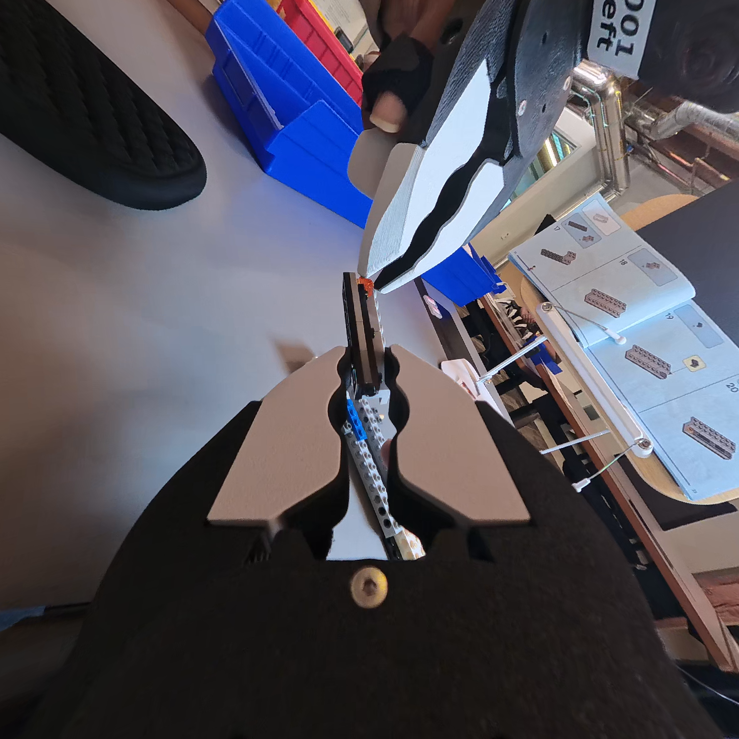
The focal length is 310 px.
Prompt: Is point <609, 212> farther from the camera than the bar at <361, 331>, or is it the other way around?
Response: Point <609, 212> is the more distant one.

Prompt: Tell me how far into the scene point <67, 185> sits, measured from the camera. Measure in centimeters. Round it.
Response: Point <67, 185> sits about 17cm away.

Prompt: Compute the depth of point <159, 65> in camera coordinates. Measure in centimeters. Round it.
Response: I'd say 32cm.

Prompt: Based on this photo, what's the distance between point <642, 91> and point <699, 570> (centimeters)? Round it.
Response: approx 515cm

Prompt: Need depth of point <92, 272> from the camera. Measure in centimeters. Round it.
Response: 16cm or so.

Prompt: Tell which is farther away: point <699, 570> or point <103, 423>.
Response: Point <699, 570>.

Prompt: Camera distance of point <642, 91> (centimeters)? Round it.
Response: Depth: 349cm.

